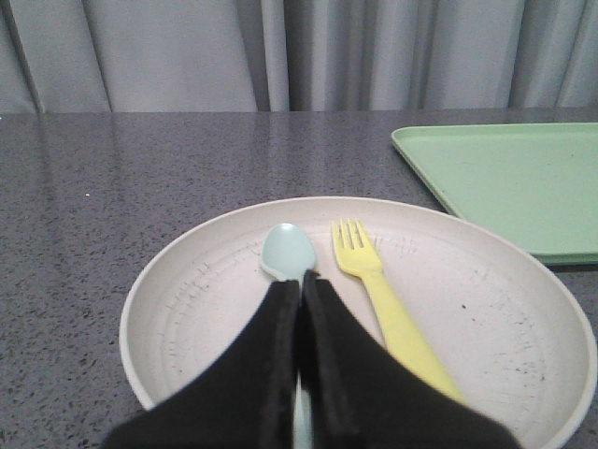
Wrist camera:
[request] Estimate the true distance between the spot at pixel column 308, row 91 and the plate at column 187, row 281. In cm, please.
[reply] approximately 45.0 centimetres
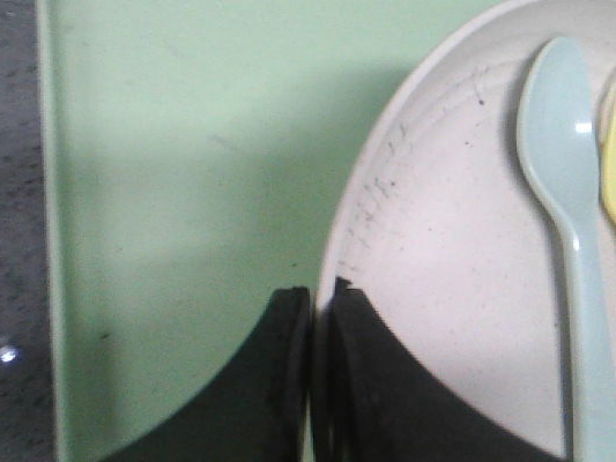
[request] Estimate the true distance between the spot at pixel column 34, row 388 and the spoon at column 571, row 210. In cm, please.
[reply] approximately 16.8 centimetres
